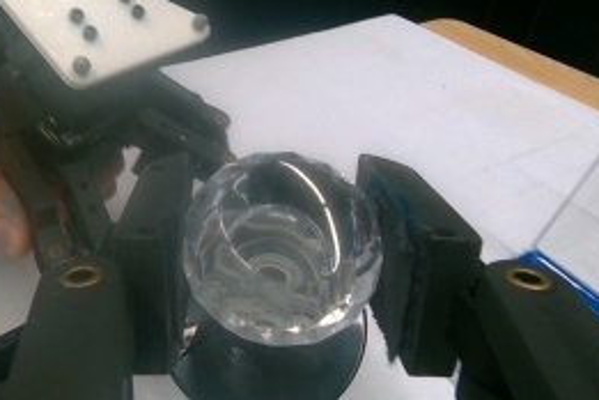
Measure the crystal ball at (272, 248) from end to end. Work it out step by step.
True size: about 3.3 cm
Endpoints: (184, 248), (379, 248)
Size in the image = 379 - 184 = 195 px
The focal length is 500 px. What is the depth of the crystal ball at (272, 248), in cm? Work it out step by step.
Depth = focal length * true size / size in the image = 500 * 3.3 / 195 = 8.5 cm
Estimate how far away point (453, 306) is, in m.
0.077
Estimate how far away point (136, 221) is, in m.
0.079
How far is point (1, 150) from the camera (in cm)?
19.1
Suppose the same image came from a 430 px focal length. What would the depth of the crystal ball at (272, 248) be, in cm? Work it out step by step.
Depth = focal length * true size / size in the image = 430 * 3.3 / 195 = 7.3 cm
